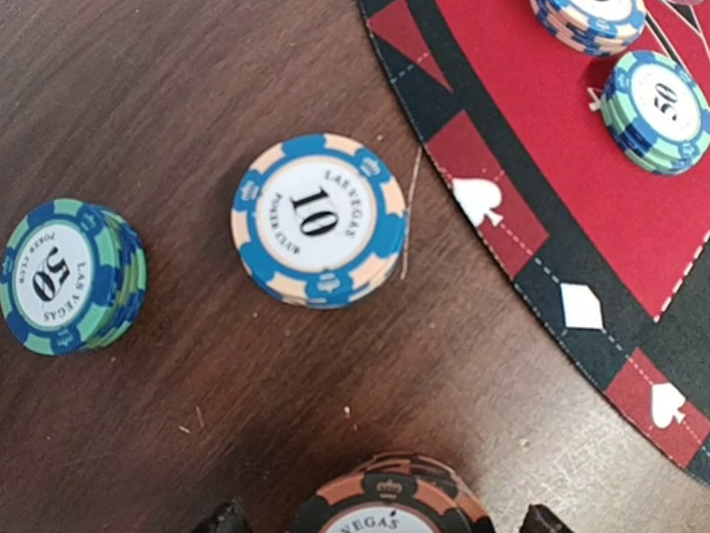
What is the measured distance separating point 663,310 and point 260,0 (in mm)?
163

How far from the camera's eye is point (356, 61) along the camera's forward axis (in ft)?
0.427

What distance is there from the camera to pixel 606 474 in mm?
108

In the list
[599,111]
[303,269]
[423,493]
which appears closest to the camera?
[423,493]

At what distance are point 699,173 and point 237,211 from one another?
0.146 m

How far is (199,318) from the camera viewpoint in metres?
0.117

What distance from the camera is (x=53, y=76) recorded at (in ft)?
0.437

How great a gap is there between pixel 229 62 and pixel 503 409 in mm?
131

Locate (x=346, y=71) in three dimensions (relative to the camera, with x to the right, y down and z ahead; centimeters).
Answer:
(-0.3, -5.9, 13.0)

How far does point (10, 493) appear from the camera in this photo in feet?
0.355

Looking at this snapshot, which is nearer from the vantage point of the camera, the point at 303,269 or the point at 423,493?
the point at 423,493

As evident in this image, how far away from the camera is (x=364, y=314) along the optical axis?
11.7 cm

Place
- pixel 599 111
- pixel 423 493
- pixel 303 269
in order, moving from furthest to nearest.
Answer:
pixel 599 111 → pixel 303 269 → pixel 423 493

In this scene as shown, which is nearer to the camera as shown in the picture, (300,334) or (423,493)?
(423,493)

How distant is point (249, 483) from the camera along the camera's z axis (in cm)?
11.0

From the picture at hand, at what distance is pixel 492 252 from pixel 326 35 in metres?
0.084

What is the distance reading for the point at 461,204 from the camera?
11.9cm

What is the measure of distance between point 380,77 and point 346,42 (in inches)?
0.68

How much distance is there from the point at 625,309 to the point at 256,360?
104 mm

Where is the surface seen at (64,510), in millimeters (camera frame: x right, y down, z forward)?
(-92, 73, 108)

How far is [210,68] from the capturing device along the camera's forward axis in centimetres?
13.1

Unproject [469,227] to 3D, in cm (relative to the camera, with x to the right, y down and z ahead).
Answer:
(3.1, -1.1, 12.1)
